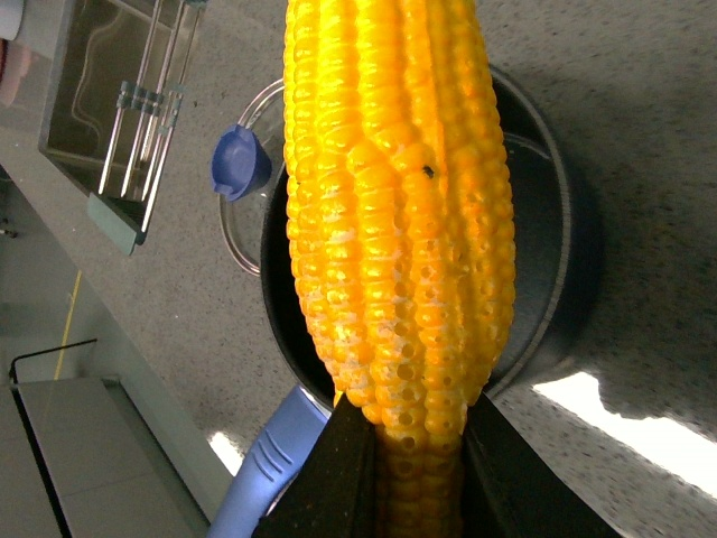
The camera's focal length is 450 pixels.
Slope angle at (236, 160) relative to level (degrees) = 8°
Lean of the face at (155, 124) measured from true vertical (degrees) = 86°
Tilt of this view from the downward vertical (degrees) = 41°
